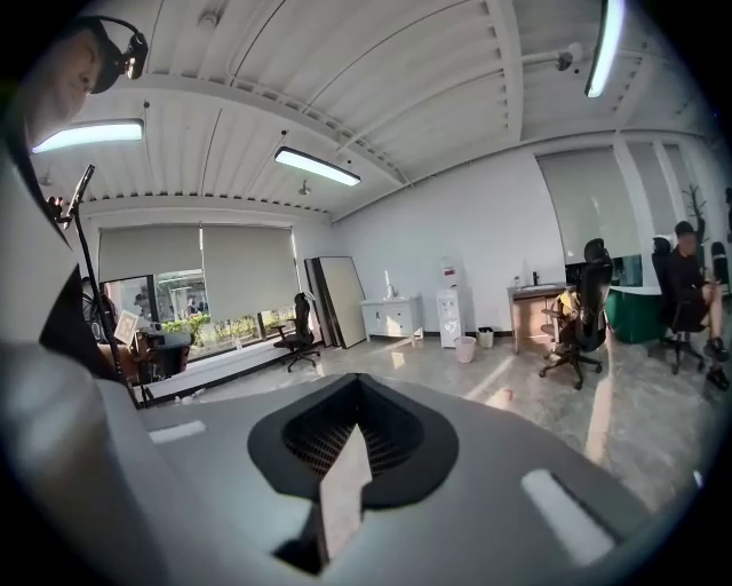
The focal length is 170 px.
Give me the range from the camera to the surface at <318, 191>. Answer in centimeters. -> 294.5 centimeters.
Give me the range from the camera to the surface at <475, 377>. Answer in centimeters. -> 156.7 centimeters.
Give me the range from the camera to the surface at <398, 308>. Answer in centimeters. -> 288.9 centimeters.
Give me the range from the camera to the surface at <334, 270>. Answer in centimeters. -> 353.5 centimeters.
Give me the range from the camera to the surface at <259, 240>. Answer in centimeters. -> 301.4 centimeters.
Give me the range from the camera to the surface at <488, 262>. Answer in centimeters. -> 227.1 centimeters.
